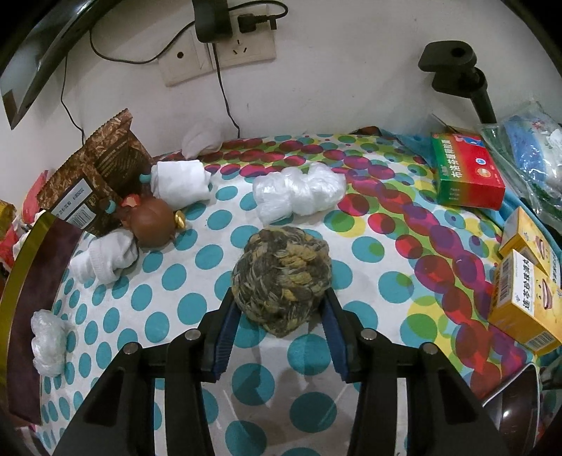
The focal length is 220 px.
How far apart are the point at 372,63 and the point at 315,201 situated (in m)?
0.22

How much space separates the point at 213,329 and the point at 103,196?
0.14 m

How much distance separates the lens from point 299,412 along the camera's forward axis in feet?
0.28

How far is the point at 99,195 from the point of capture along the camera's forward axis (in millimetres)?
124

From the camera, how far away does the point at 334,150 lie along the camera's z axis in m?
0.24

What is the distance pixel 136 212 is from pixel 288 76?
240 mm

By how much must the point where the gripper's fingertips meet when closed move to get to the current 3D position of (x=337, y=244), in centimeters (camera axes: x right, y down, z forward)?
(3.9, -3.1, 2.3)

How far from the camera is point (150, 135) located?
30.3cm

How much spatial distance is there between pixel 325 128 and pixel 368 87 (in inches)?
3.52

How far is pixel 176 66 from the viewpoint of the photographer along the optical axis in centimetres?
20.7

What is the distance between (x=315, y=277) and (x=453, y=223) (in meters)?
0.15

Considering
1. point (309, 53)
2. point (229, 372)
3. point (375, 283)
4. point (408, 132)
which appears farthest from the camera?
point (408, 132)

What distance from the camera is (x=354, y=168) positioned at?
21.1 centimetres

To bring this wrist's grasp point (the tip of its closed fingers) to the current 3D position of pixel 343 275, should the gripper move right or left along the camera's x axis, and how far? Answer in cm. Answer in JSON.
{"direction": "right", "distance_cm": 3.9}

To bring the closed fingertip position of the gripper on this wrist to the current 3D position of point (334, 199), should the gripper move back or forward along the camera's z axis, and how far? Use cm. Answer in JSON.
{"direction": "forward", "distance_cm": 2.1}

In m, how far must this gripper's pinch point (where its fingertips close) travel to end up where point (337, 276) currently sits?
0.04

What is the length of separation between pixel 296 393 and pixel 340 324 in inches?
1.99

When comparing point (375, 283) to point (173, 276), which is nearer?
point (375, 283)

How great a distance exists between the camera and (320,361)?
0.10 meters

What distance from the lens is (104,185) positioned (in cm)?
12.6

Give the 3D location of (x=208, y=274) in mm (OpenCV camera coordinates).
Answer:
(-54, 28, 151)

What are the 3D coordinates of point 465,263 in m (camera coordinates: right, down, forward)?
(0.143, 0.021, 0.121)

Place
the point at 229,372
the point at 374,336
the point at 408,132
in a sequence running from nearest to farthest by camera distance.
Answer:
the point at 374,336 → the point at 229,372 → the point at 408,132

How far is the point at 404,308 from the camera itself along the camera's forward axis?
0.11m

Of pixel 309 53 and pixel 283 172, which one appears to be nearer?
pixel 283 172

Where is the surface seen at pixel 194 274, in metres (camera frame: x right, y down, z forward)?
(-0.066, 0.028, 0.153)

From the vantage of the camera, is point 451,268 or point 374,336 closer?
point 374,336
